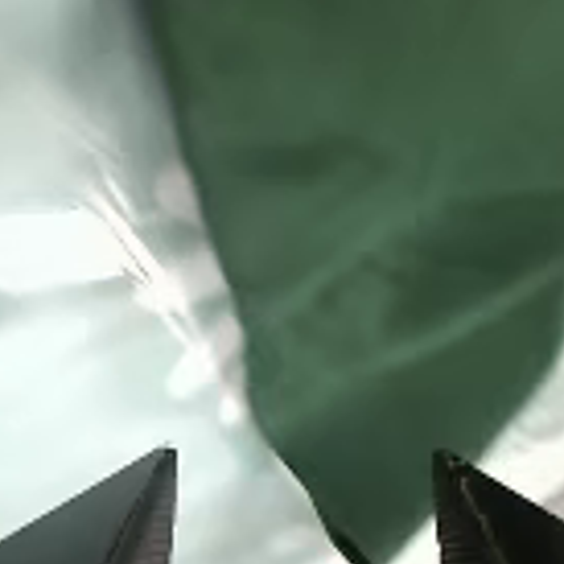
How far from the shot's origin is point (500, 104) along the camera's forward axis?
0.245 m

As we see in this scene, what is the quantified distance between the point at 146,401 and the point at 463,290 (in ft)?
0.367

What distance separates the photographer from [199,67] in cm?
17.1

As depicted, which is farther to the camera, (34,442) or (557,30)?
(557,30)

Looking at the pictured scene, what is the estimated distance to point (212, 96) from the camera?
0.177m

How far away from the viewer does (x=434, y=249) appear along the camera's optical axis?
0.851 ft

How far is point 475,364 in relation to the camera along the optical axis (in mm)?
317

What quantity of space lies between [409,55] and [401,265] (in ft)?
0.199

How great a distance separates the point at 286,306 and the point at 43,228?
73 mm

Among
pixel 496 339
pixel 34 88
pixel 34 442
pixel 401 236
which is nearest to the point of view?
pixel 34 88

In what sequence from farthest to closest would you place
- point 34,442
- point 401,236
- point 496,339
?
point 496,339 > point 401,236 > point 34,442

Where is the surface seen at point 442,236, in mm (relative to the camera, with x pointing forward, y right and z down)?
(259, 42, -12)

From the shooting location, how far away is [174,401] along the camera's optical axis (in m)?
0.217

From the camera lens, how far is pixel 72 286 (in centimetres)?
17.8

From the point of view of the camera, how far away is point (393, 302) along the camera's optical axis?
0.259 m

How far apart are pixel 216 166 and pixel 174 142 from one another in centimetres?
1.2

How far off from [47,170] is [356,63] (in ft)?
0.228

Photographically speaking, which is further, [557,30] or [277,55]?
[557,30]

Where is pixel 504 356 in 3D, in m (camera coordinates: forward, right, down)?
(0.331, 0.075, 0.025)

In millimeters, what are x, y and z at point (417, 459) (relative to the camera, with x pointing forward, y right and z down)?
(326, 45, 59)

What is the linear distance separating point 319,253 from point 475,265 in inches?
2.88

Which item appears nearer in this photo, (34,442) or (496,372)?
(34,442)

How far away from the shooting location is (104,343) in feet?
0.630
